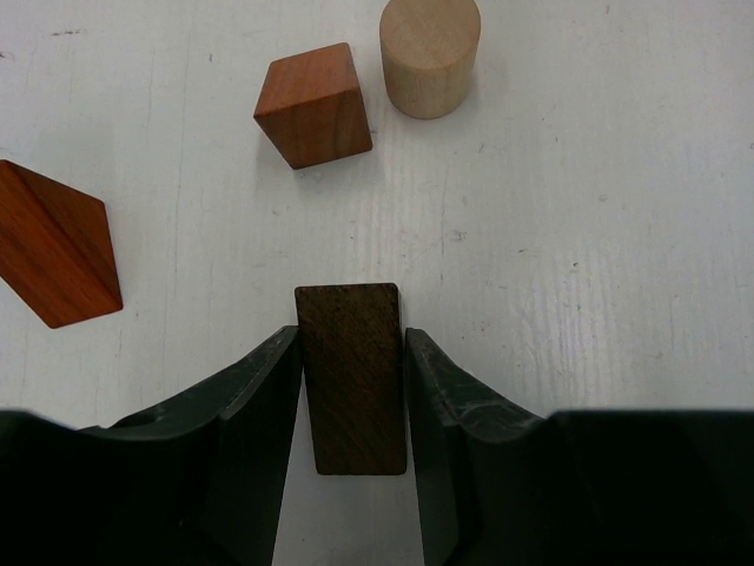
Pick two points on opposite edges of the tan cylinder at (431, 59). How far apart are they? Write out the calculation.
True size ≈ 2.7 cm
Edges: (382, 59), (474, 59)
Apparent size = 474 − 382 = 92 px
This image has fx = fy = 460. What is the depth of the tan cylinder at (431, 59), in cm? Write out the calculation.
Depth = focal length × true size ÷ apparent size = 460 × 2.7 ÷ 92 = 13.5 cm
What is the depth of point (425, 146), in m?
0.160
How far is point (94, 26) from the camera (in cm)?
17.9
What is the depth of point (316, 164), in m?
0.162
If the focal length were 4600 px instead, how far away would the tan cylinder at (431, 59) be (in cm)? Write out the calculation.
Depth = focal length × true size ÷ apparent size = 4600 × 2.7 ÷ 92 = 135.0 cm
